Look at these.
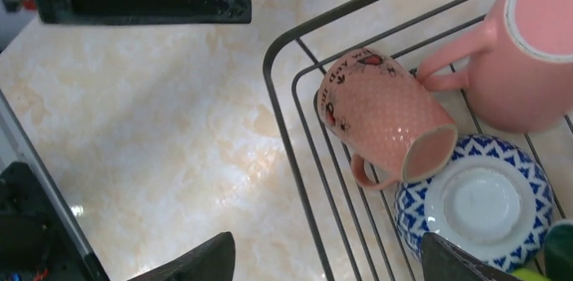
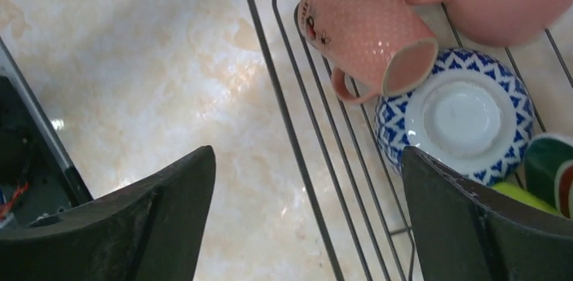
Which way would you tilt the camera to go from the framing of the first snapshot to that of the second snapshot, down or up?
down
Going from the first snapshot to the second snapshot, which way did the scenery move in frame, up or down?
up
